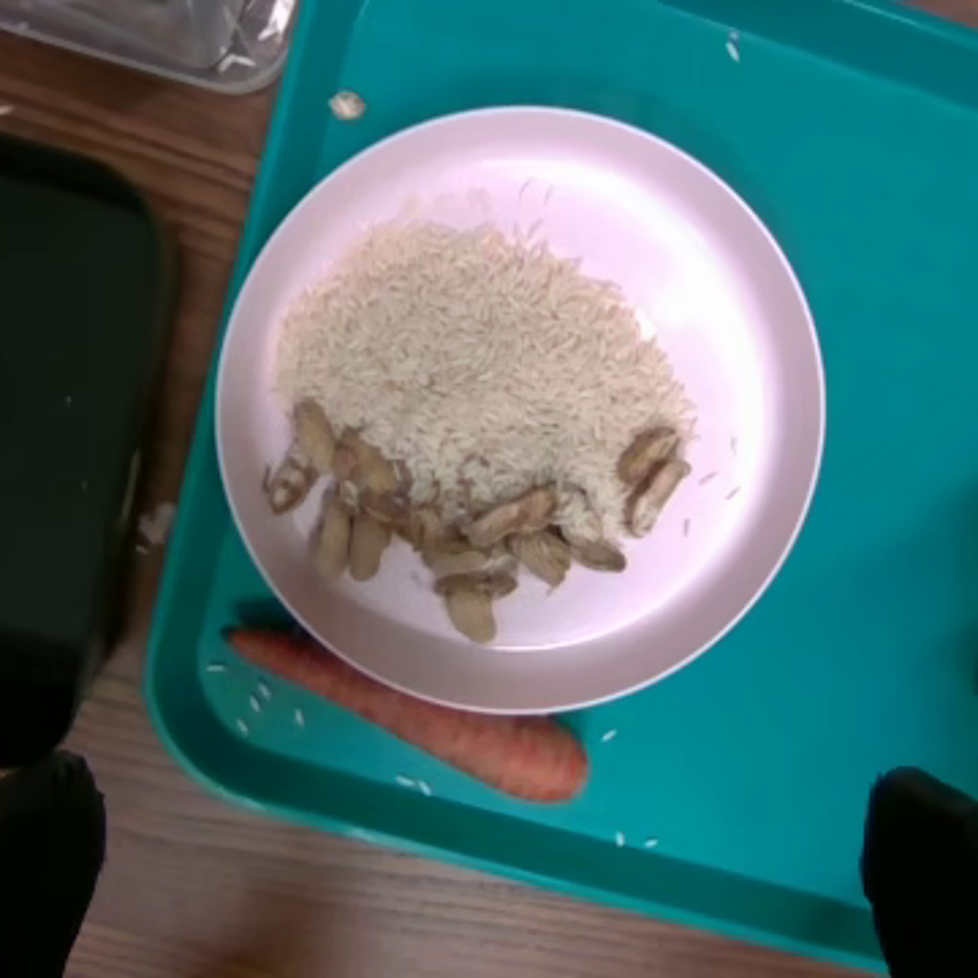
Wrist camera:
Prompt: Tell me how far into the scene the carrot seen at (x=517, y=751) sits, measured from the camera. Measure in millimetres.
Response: 292

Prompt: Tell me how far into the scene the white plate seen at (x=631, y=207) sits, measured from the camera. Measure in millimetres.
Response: 273

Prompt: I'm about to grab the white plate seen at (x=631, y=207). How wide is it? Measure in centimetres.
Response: 18.9

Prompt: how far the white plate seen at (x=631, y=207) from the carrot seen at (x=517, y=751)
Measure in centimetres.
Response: 17.8

